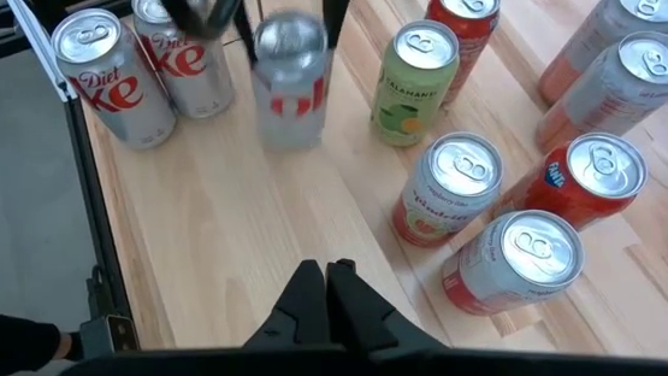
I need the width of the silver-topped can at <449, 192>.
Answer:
Roughly 0.06 m.
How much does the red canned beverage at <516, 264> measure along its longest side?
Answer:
Roughly 0.12 m at its longest.
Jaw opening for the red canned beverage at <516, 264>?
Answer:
Best guess: 0.07 m.
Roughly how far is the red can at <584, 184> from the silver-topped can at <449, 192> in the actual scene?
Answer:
About 0.10 m, straight-line.
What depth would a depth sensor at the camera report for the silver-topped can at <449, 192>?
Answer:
About 0.29 m.
